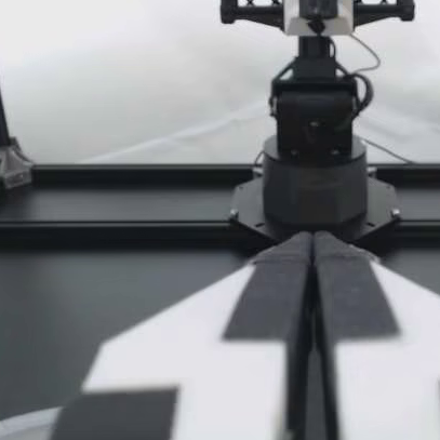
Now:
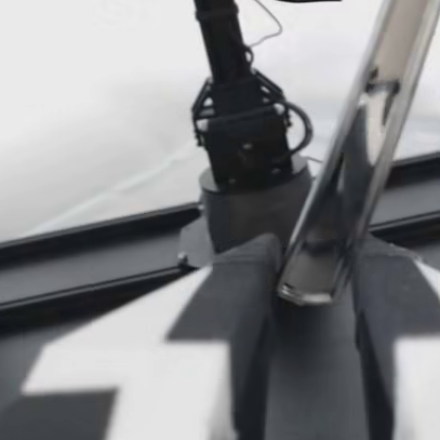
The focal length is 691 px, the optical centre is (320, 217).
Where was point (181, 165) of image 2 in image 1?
[241, 126]
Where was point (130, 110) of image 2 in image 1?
[205, 65]
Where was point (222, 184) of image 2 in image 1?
[283, 153]
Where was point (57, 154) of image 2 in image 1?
[131, 92]
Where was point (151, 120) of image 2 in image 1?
[223, 78]
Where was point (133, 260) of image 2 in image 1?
[185, 205]
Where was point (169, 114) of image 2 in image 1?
[240, 75]
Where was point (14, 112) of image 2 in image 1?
[100, 46]
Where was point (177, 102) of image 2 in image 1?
[250, 65]
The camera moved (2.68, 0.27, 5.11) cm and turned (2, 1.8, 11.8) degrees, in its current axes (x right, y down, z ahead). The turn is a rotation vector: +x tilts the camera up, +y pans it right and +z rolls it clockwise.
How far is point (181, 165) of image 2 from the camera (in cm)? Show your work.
Match in image 1: (241, 126)
Lens distortion: small
With the camera's turn undone = (241, 126) rotated by (-2, -1.8, -11.8) degrees = (205, 170)
Parallax in x = 205 − 181 = 24 px
Pixels from centre = 205 − 320 = -115 px
Depth = (focal length × move right − pixels from centre × move ahead) ÷ parallax = (691 × 2.68 − (-115) × 5.11) ÷ 24 = (1851.88 − (-587.65)) ÷ 24 = 2439.53 ÷ 24 = 101.6 cm
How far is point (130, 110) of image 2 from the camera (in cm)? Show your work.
Match in image 1: (205, 65)
Lens distortion: small
With the camera's turn undone = (205, 65) rotated by (-2, -1.8, -11.8) degrees = (157, 118)
Parallax in x = 157 − 130 = 27 px
Pixels from centre = 157 − 320 = -163 px
Depth = (focal length × move right − pixels from centre × move ahead) ÷ parallax = (691 × 2.68 − (-163) × 5.11) ÷ 27 = (1851.88 − (-832.93)) ÷ 27 = 2684.81 ÷ 27 = 99.4 cm
